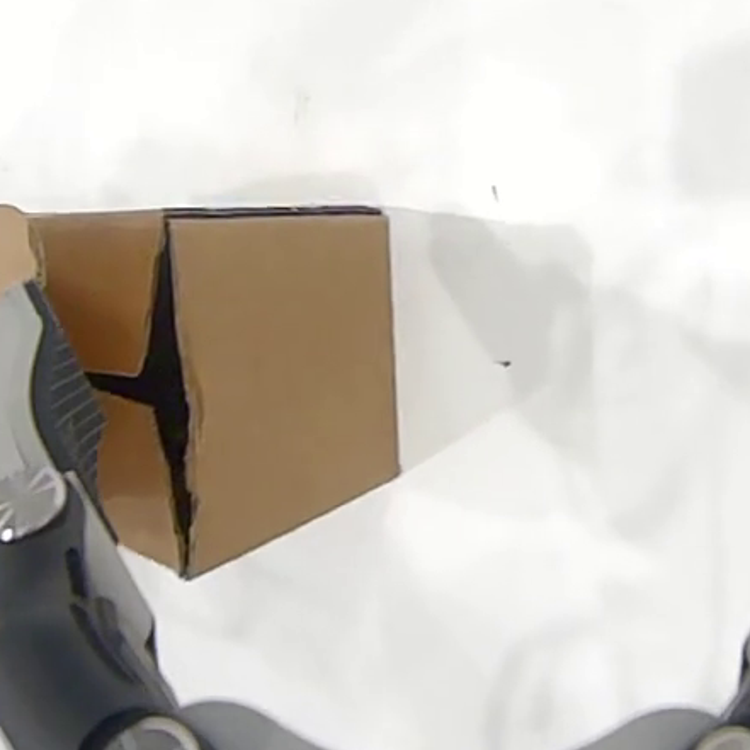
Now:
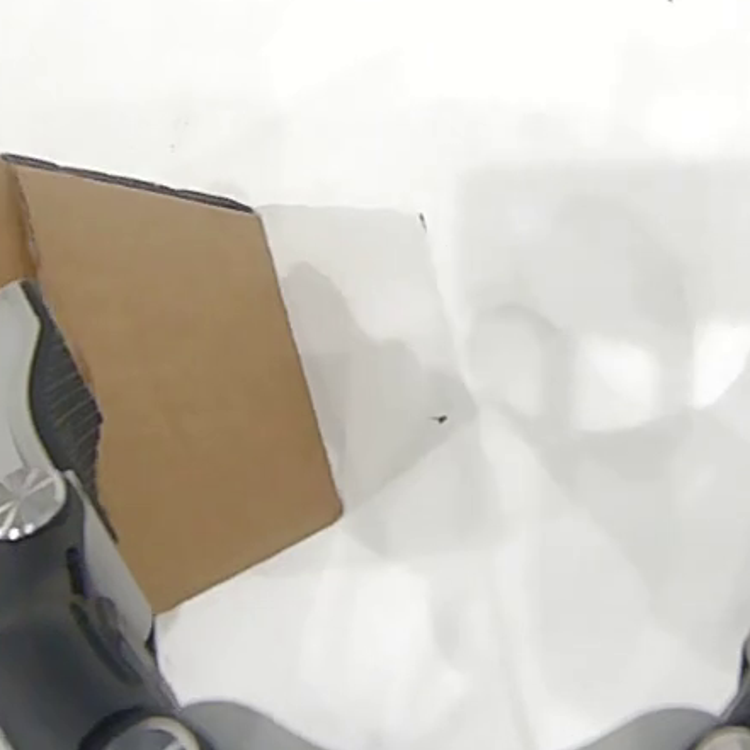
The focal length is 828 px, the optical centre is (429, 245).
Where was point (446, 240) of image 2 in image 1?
[520, 220]
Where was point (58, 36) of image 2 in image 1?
[198, 30]
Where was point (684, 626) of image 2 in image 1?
[719, 573]
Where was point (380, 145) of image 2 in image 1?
[463, 131]
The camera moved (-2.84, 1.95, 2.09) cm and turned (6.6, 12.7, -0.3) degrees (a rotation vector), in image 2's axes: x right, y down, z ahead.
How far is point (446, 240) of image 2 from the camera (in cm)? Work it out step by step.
Same point in image 1: (520, 220)
Lens distortion: small
Without the rotation = (520, 220) rotated by (-6.6, -12.7, 0.3) degrees = (335, 316)
Disparity in x = 335 - 446 = -111 px
Pixels from centre = 335 - 429 = -94 px
Depth = (focal length * move right - pixels from centre * move ahead) / disparity = (828 * (-2.84) - (-94) * 2.09) / (-111) = (-2351.52 - (-196.46)) / (-111) = -2155.06 / (-111) = 19.4 cm
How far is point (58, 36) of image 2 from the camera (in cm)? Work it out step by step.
Same point in image 1: (198, 30)
Lens distortion: too large to triangulate
Depth: about 24.3 cm
